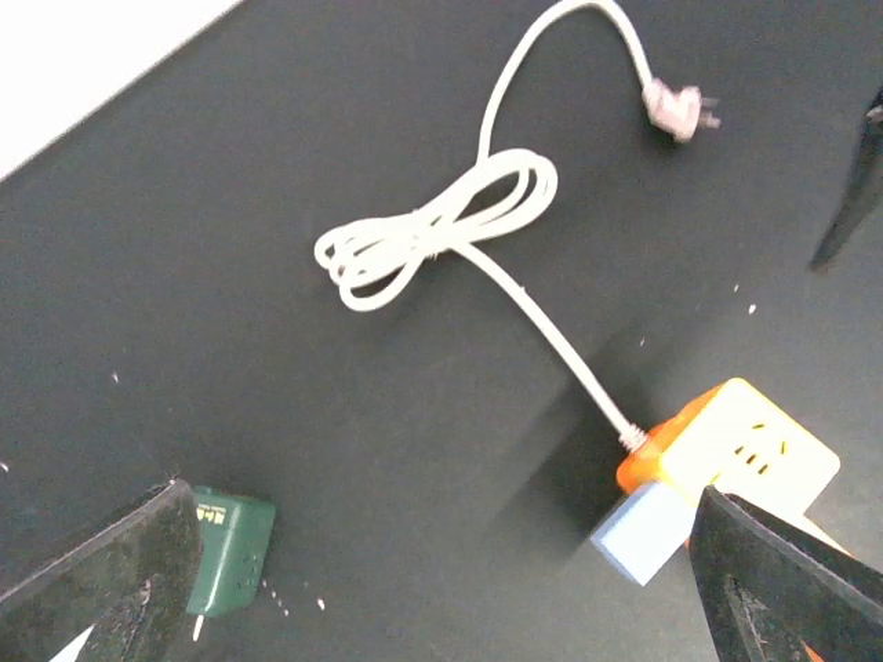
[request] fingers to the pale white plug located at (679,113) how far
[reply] 0.388 meters away.
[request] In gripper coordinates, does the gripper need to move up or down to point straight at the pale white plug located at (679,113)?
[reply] Move the gripper up.
